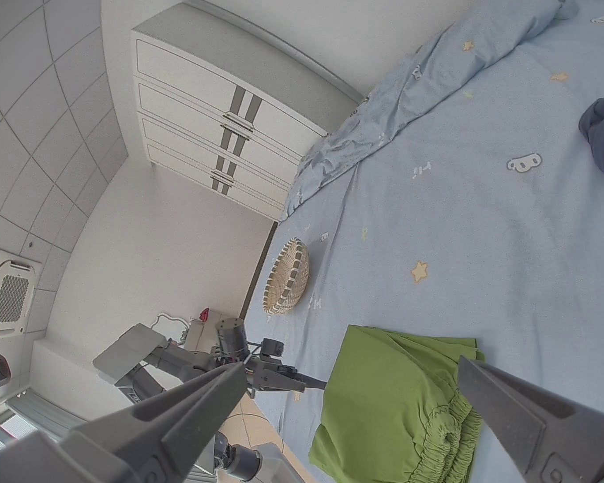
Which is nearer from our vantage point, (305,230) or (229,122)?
(305,230)

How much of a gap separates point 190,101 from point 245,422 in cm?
305.3

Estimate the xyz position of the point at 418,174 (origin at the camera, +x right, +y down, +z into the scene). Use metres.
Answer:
(0.247, -0.150, 0.447)

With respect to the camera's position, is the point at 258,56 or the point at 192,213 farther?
the point at 192,213

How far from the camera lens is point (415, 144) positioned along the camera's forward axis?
50.7cm

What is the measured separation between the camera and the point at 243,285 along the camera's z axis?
3576 mm

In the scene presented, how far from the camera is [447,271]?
0.948 feet

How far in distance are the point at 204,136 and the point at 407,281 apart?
77.71 inches

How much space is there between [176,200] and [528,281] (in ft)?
13.163

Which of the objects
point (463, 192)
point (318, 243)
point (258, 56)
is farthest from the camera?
point (258, 56)

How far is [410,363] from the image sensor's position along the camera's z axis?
0.246 m

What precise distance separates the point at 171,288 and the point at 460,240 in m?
3.728

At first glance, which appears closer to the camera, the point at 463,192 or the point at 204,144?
the point at 463,192

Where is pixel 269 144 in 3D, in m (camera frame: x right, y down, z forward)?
(-0.254, -0.720, 1.659)

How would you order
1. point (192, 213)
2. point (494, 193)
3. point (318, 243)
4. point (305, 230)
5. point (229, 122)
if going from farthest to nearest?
point (192, 213)
point (229, 122)
point (305, 230)
point (318, 243)
point (494, 193)

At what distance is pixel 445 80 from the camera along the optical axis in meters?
0.440

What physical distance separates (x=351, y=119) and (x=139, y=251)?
349.0 cm

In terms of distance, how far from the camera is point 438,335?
0.258m

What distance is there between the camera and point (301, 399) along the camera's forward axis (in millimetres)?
477

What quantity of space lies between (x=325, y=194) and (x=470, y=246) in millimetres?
736

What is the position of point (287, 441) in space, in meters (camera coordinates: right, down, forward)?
(-0.056, 0.477, 0.445)

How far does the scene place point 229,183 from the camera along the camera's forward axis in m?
2.359

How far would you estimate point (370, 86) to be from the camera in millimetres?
1444
